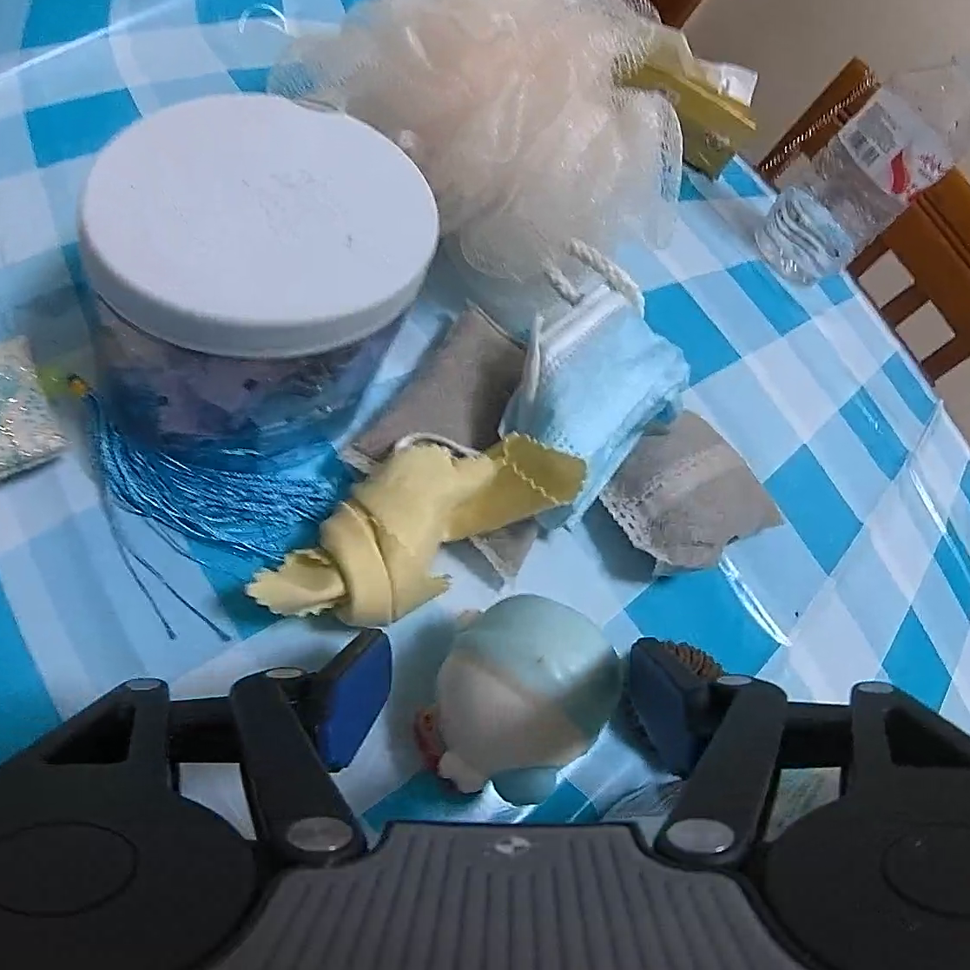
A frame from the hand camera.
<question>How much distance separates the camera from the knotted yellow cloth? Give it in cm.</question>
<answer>About 16.9 cm</answer>
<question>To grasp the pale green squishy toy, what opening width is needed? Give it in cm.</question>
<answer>About 3.9 cm</answer>
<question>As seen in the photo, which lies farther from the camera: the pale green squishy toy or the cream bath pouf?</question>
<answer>The cream bath pouf</answer>
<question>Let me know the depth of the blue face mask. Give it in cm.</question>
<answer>About 19.5 cm</answer>
